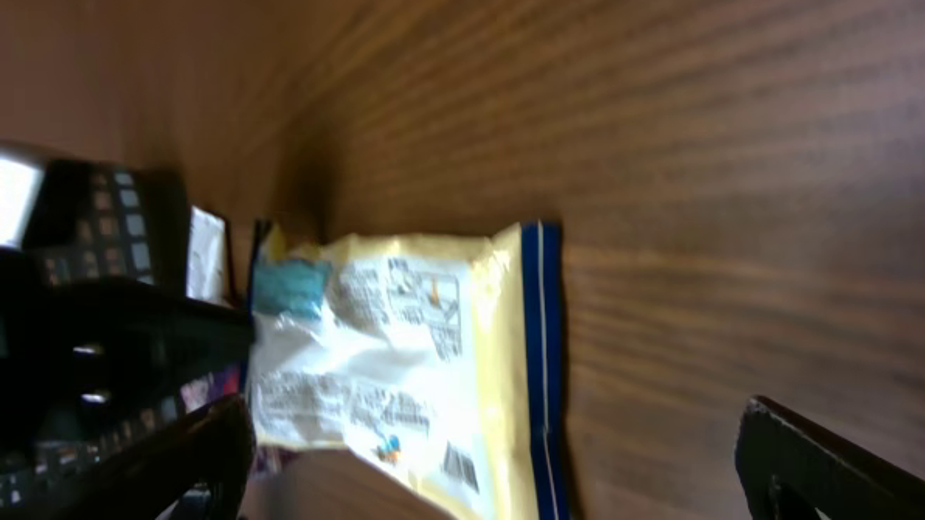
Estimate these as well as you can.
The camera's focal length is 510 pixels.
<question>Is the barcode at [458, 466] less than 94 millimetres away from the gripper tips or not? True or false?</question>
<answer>false</answer>
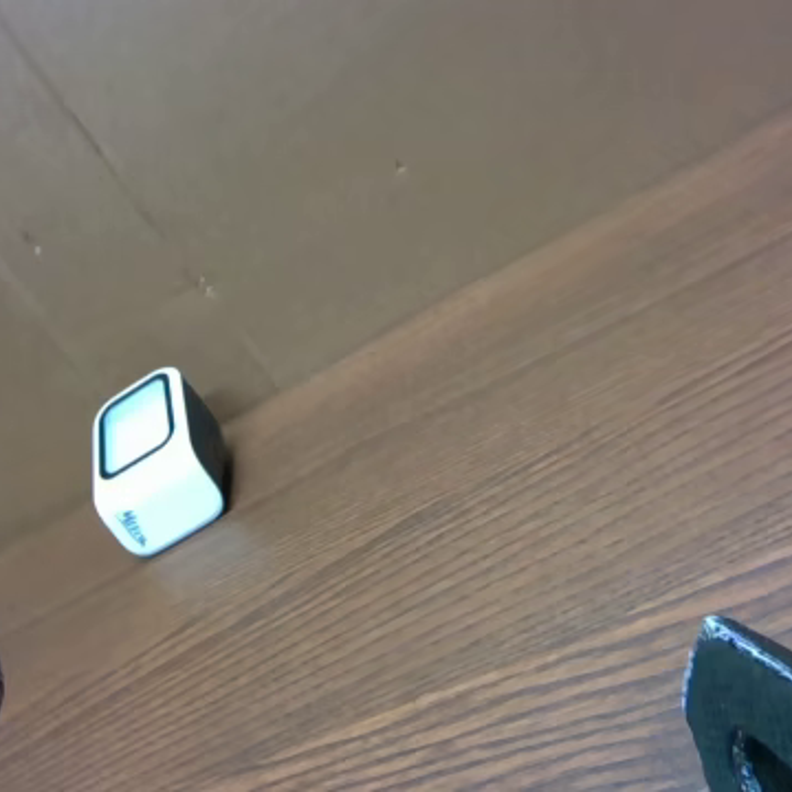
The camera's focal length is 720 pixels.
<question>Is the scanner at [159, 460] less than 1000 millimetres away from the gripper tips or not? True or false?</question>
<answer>true</answer>
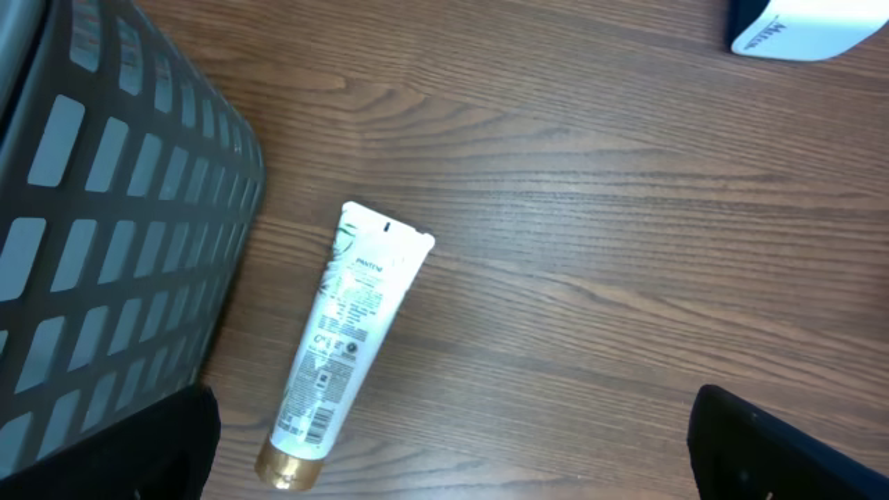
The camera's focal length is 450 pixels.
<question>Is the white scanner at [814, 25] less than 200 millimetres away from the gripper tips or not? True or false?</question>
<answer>false</answer>
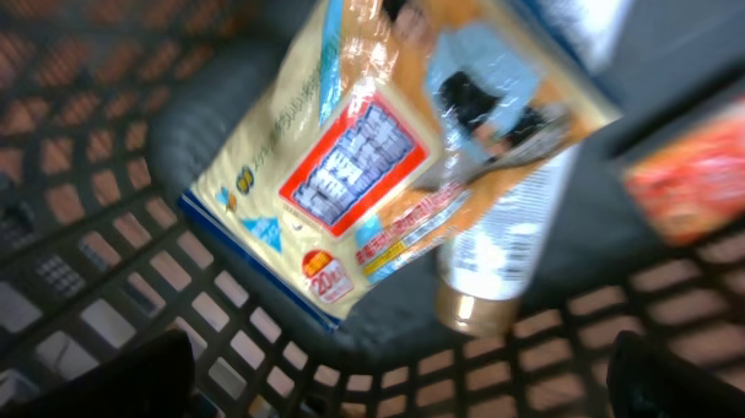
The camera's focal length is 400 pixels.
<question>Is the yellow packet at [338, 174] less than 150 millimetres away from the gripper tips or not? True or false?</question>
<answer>true</answer>
